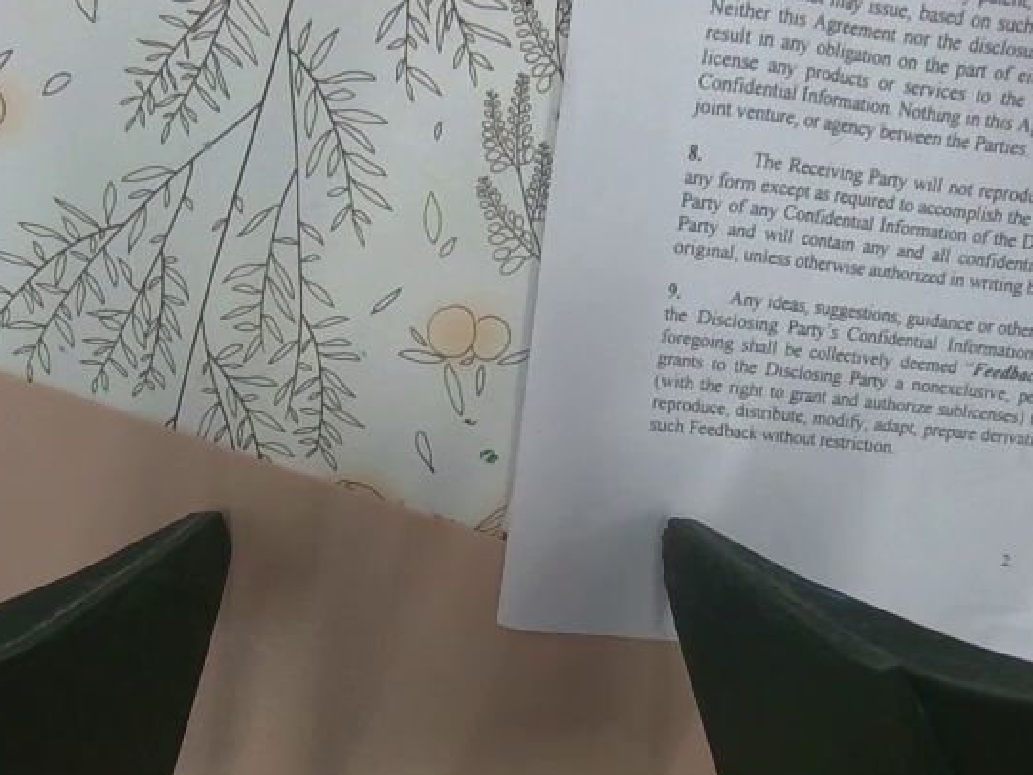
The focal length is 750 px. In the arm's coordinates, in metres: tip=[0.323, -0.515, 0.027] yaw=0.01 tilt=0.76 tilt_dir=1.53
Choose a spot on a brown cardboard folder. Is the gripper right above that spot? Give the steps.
Brown cardboard folder: at (385, 743)
Where the gripper would land: (442, 528)
Offset right in the image: about -0.011 m
Offset up in the image: about -0.048 m
Image right, in the arm's axes = (cos(yaw), sin(yaw)) = (cos(0.01), sin(0.01)) = (1.000, 0.010)
Image up, in the arm's axes = (-sin(yaw), cos(yaw)) = (-0.010, 1.000)
Move = offset right * image right + offset up * image up = -0.011 * (1.000, 0.010) + (-0.048) * (-0.010, 1.000) = (-0.011, -0.048) m
Goal = tip + move = (0.323, -0.515) + (-0.011, -0.048) = (0.312, -0.563) m
Length of the move = sqrt((-0.011)^2 + (-0.048)^2) = 0.049 m
Lined up (within 0.02 m)? 0.049 >= 0.02, so no
